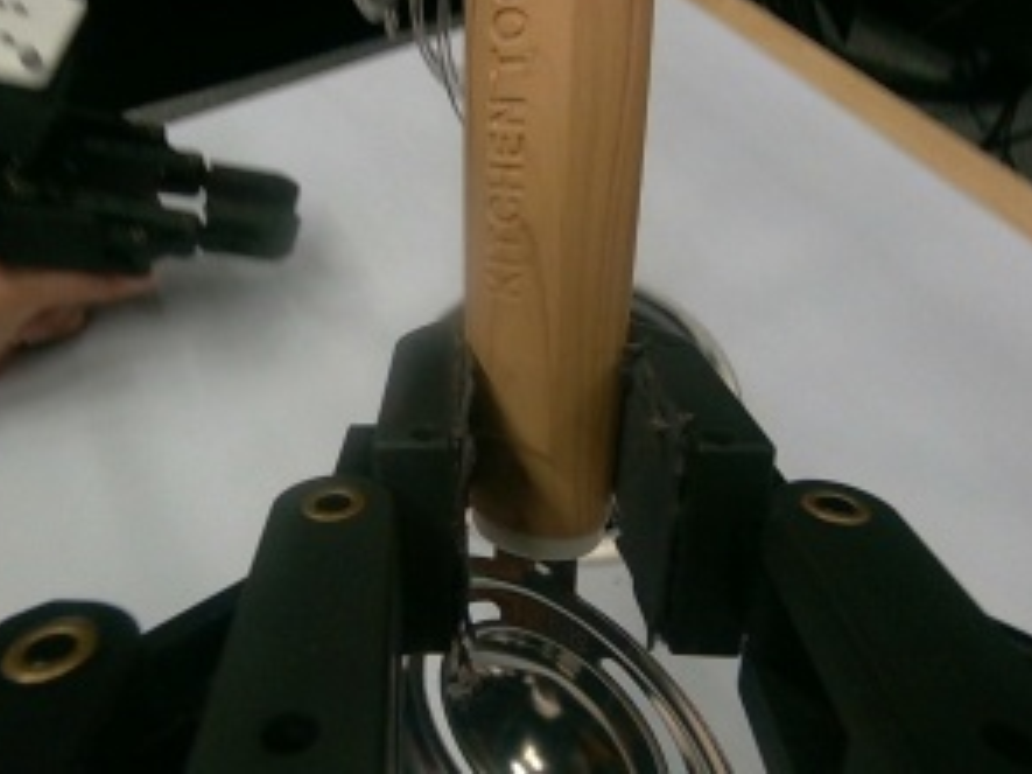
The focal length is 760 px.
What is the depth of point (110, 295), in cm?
33.5
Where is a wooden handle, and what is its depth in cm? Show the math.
Location: (554, 232)
Edge pixels: (468, 233), (636, 237)
Span in the image = sqrt((636 - 468)**2 + (237 - 233)**2) = 168 px
Physical span ~ 2.0 cm
Distance from the camera = focal length * physical span / span in the image = 760 * 2.0 / 168 = 9.0 cm
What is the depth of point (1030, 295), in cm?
35.6
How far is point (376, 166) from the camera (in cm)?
43.3
